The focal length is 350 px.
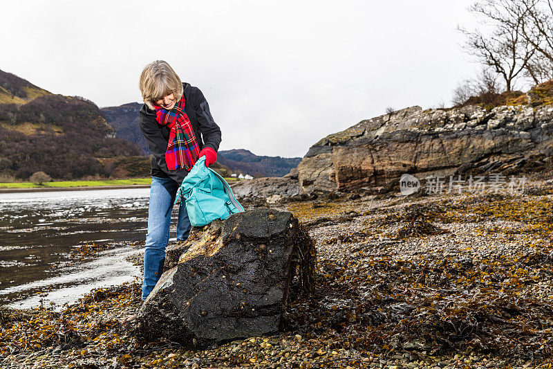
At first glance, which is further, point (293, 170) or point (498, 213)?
point (293, 170)

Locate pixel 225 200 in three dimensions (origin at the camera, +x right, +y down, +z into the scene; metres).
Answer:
(-0.63, 0.20, 4.31)

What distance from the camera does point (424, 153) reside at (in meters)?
21.2

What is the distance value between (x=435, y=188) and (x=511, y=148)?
539cm

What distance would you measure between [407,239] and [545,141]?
55.0 feet

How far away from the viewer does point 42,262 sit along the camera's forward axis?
9.12m

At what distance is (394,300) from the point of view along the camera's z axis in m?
4.32

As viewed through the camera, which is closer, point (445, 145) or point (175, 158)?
point (175, 158)

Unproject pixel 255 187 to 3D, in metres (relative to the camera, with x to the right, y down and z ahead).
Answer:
(-1.66, 0.27, 27.58)

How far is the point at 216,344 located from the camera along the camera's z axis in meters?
3.49

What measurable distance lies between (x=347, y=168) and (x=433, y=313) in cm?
1911

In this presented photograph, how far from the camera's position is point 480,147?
2009cm

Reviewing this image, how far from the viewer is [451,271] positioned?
536 centimetres

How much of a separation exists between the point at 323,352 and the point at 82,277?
6.53 meters

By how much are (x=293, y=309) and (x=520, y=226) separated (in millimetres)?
5945

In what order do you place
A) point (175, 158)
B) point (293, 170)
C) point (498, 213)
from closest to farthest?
1. point (175, 158)
2. point (498, 213)
3. point (293, 170)

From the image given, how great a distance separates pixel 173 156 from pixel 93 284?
454cm

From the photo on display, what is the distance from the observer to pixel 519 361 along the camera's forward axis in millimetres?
2887

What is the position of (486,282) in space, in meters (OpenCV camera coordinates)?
(2.86, 1.33, 4.77)

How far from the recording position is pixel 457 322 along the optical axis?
3.51 m

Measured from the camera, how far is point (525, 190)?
13375 mm

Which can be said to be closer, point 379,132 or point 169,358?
point 169,358

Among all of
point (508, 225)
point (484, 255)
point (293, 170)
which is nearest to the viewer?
point (484, 255)
